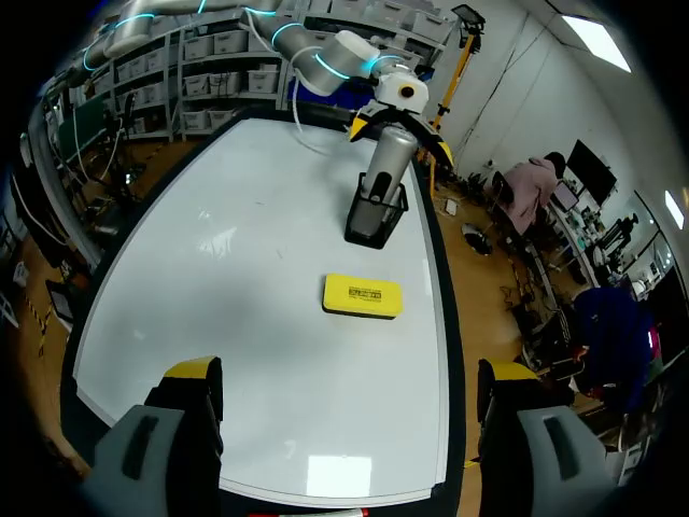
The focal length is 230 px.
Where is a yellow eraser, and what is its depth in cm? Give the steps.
Position in the image: (348, 295)
Edges: (324, 292), (401, 302)
Span in the image = sqrt((401 - 324)**2 + (302 - 292)**2) = 78 px
Actual span ~ 10.8 cm
Depth = focal length * actual span / span in the image = 230 * 10.8 / 78 = 31.8 cm
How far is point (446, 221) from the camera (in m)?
1.922
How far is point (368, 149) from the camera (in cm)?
63.4
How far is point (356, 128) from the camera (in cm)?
30.3
